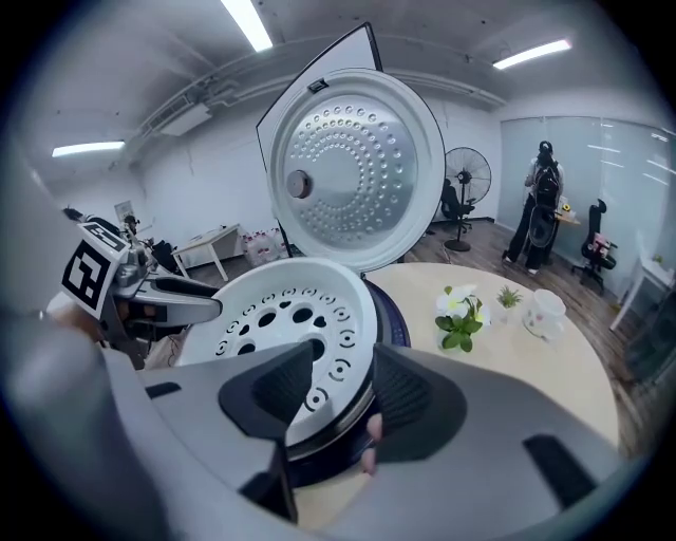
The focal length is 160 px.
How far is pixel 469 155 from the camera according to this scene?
4.754ft

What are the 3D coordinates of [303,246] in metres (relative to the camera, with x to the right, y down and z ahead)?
(-0.069, -0.034, 0.266)

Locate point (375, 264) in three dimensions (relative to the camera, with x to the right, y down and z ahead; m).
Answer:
(0.040, -0.002, 0.203)

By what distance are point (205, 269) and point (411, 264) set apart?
3.96 meters

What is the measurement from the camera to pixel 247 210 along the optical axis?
265.9cm

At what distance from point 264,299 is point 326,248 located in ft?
0.40

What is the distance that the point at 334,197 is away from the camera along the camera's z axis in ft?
0.68

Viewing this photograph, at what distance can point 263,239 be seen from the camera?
2.55m

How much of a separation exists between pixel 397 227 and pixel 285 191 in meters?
0.19

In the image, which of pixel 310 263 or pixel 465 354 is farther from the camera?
pixel 465 354

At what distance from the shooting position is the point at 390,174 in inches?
6.17

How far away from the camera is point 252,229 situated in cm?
283.3

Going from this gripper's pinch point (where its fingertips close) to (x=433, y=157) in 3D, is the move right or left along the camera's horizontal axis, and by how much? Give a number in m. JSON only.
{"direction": "right", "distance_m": 0.089}

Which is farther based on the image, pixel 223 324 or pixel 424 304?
pixel 424 304

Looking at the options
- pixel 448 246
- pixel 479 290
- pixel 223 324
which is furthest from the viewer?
pixel 448 246

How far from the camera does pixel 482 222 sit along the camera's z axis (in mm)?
2887

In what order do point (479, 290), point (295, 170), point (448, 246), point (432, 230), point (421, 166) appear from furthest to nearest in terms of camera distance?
point (432, 230) > point (448, 246) > point (479, 290) > point (295, 170) > point (421, 166)

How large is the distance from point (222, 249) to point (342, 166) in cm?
376.1

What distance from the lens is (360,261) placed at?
21.8 cm

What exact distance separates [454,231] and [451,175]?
1.13 metres

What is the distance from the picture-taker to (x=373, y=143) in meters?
0.15

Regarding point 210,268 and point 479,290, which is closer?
point 479,290

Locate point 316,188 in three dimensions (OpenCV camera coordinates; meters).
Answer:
(-0.040, -0.113, 0.215)

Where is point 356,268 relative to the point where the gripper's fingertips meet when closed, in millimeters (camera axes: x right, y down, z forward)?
(24, -50, 114)

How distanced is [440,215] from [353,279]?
3.59 metres

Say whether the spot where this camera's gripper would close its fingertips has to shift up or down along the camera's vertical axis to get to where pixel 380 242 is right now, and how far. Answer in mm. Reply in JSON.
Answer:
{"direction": "up", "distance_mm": 84}

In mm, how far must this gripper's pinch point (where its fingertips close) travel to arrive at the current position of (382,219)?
146
